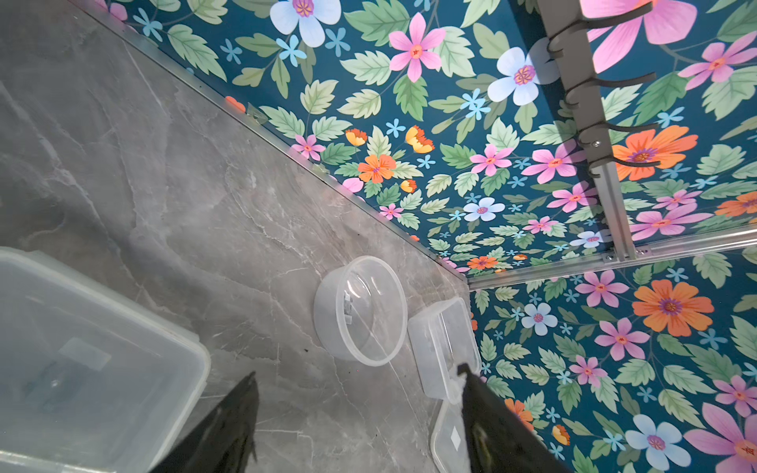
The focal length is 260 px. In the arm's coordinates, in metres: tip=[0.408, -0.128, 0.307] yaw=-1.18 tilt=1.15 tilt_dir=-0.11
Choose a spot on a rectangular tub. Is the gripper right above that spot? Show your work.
Rectangular tub: pixel (82, 369)
Where the gripper would land: (163, 382)
Offset right in the image ≈ -0.065 m
Offset up in the image ≈ 0.011 m
Image right, in the arm's axes = (cos(yaw), sin(yaw)) = (cos(-1.18), sin(-1.18)) = (0.381, -0.925)
Image up, in the arm's axes = (-sin(yaw), cos(yaw)) = (0.925, 0.381)
Move = offset right · image right + offset up · image up = -0.065 · (0.381, -0.925) + 0.011 · (0.925, 0.381) = (-0.015, 0.064) m
Goal = tip + move = (0.408, -0.128) + (-0.015, 0.064) = (0.393, -0.064) m
Distance to move = √((-0.015)² + 0.064²) = 0.066 m
Lined up (within 0.02 m)? 0.066 ≥ 0.02, so no
